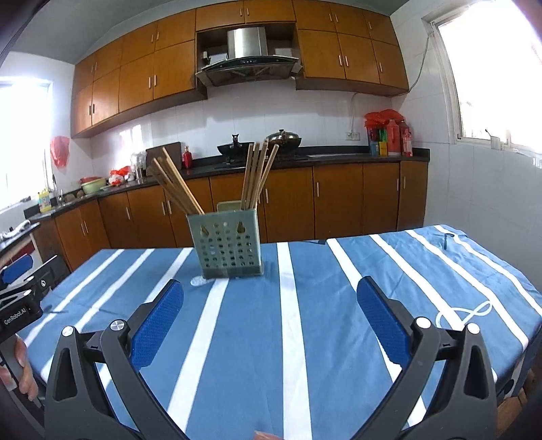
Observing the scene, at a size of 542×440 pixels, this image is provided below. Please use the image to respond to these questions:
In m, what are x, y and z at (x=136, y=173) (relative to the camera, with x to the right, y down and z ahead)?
(-1.396, -0.484, 1.807)

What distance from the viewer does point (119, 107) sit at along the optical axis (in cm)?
134.8

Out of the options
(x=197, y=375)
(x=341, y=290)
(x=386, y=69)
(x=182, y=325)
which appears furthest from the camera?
(x=386, y=69)

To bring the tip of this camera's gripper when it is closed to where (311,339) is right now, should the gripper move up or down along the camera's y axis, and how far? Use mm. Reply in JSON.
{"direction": "down", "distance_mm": 125}

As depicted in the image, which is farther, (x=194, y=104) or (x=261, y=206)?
(x=194, y=104)

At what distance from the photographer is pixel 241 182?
146.1 centimetres

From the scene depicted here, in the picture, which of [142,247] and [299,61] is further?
[142,247]

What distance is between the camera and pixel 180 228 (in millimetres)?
1540

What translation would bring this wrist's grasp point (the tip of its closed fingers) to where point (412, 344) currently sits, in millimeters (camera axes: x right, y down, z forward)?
(52, 10, -75)

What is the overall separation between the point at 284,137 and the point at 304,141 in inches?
17.29

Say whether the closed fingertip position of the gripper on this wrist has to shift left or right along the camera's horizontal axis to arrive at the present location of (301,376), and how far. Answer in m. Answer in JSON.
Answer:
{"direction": "right", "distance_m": 0.035}

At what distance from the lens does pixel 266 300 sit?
1.100 ft

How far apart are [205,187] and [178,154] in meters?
0.705

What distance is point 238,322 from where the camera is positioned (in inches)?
11.33

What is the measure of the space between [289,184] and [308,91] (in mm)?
1075

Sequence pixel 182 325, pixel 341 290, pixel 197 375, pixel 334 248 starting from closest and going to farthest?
pixel 197 375, pixel 182 325, pixel 341 290, pixel 334 248

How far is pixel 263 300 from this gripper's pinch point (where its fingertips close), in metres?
0.232

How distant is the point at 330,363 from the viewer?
0.668 ft

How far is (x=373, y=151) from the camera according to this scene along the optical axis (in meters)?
1.800

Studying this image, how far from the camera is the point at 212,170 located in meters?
1.486

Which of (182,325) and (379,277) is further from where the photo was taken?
(379,277)

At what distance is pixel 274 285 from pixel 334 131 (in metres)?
1.925

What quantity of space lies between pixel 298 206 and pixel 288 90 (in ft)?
3.860

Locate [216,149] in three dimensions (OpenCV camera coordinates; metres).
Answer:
(-0.527, -0.680, 1.890)

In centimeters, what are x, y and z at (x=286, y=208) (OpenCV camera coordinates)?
(11.0, -8.4, 154.0)

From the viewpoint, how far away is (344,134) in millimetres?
1904

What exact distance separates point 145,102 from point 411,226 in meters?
2.665
